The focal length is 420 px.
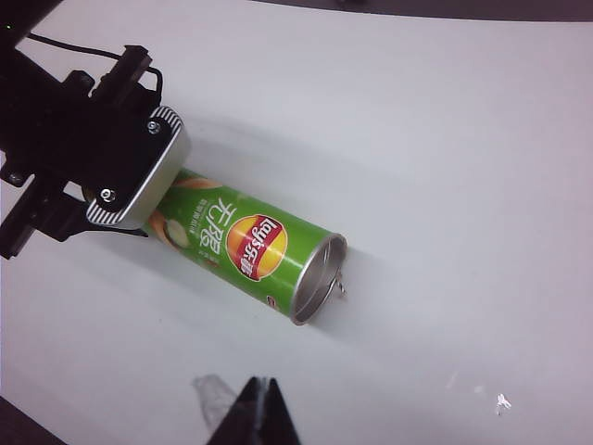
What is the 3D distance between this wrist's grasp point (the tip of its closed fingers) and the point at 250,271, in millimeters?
166

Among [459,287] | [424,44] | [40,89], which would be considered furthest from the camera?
[424,44]

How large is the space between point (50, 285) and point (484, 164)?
1.298ft

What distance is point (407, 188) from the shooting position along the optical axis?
33.5cm

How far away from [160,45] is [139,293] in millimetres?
271

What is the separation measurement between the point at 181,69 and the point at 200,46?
31mm

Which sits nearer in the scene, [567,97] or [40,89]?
[40,89]

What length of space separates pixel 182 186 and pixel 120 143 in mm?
59

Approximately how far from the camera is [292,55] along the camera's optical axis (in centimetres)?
40.9

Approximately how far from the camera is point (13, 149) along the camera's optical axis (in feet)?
0.791

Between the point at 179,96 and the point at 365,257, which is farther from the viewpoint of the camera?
the point at 179,96

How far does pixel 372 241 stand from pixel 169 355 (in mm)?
187

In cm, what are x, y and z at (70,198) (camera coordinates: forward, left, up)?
(27.1, 14.8, 1.4)

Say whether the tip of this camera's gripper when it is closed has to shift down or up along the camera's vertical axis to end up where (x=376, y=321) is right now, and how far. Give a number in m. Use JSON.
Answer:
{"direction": "down", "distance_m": 0.036}

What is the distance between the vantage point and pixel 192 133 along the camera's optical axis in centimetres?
41.1

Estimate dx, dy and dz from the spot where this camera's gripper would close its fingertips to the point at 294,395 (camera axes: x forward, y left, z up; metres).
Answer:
(0.210, -0.003, -0.089)

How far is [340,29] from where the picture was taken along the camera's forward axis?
0.403 meters

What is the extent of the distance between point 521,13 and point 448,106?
10.5cm

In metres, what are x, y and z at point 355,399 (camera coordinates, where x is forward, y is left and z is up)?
(0.294, -0.037, -0.124)

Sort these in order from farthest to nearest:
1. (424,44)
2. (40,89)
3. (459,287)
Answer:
(424,44) → (459,287) → (40,89)

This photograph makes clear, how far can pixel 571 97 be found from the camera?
32.4 centimetres

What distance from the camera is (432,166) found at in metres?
0.335

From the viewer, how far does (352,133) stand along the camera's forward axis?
0.364 m

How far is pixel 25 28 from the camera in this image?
227 mm

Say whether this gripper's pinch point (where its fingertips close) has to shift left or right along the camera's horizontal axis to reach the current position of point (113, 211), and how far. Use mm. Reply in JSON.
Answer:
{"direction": "left", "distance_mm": 95}

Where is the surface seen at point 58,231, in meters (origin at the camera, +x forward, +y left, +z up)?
(0.269, 0.154, -0.006)

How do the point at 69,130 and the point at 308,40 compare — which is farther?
the point at 308,40
